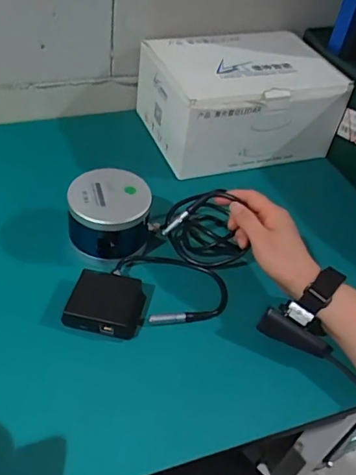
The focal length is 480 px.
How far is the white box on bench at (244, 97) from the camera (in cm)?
77.6
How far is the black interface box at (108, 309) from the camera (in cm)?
53.8
